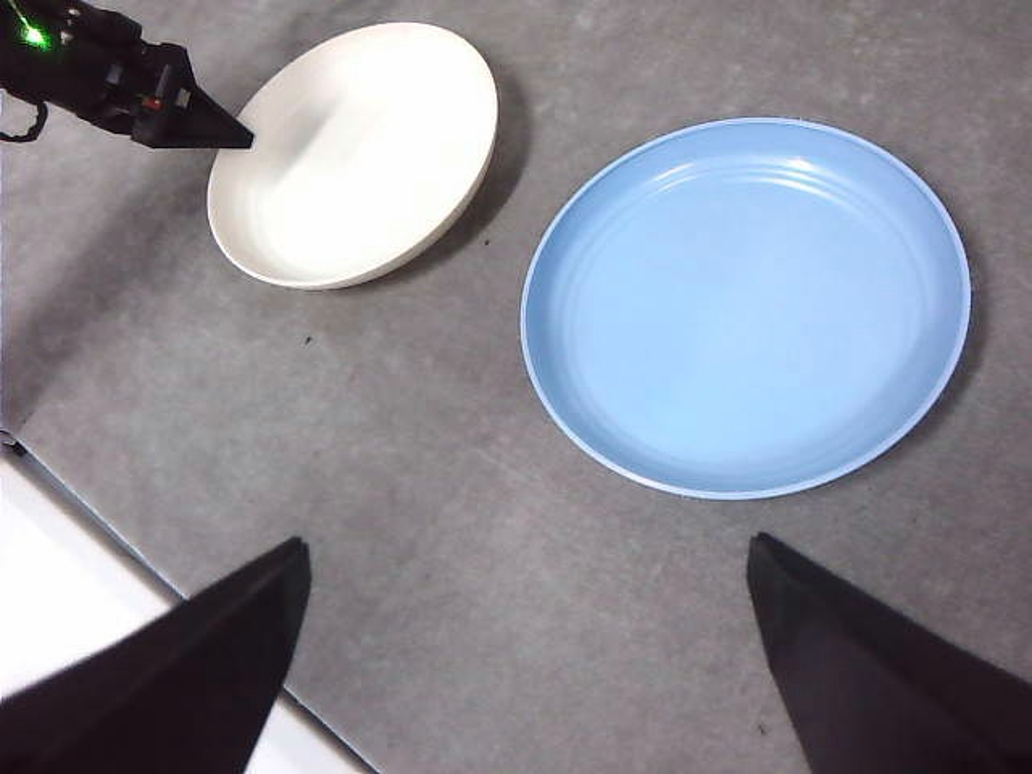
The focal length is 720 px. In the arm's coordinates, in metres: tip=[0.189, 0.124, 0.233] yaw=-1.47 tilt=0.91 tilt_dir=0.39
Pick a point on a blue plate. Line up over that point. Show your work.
Blue plate: at (747, 299)
Where the gripper would land: (701, 688)
Gap right in the image ≈ 0.042 m
Gap up in the image ≈ 0.175 m
Image right, in the arm's axes = (cos(yaw), sin(yaw)) = (cos(-1.47), sin(-1.47)) = (0.101, -0.995)
Image up, in the arm's axes = (-sin(yaw), cos(yaw)) = (0.995, 0.101)
Move = gap right × image right + gap up × image up = 0.042 × (0.101, -0.995) + 0.175 × (0.995, 0.101) = (0.178, -0.024) m
Goal = tip + move = (0.189, 0.124) + (0.178, -0.024) = (0.367, 0.100) m
Distance to move = √(0.178² + (-0.024)²) = 0.180 m
Lined up before moving (within 0.02 m)? 0.180 ≥ 0.02, so no
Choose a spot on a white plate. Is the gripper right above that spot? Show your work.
White plate: at (374, 128)
Where the gripper would land: (701, 688)
Gap right in the image ≈ -0.173 m
Gap up in the image ≈ 0.340 m
Image right, in the arm's axes = (cos(yaw), sin(yaw)) = (cos(-1.47), sin(-1.47)) = (0.101, -0.995)
Image up, in the arm's axes = (-sin(yaw), cos(yaw)) = (0.995, 0.101)
Move = gap right × image right + gap up × image up = -0.173 × (0.101, -0.995) + 0.340 × (0.995, 0.101) = (0.321, 0.206) m
Goal = tip + move = (0.189, 0.124) + (0.321, 0.206) = (0.510, 0.330) m
Distance to move = √(0.321² + 0.206²) = 0.381 m
Lined up (within 0.02 m)? 0.381 ≥ 0.02, so no
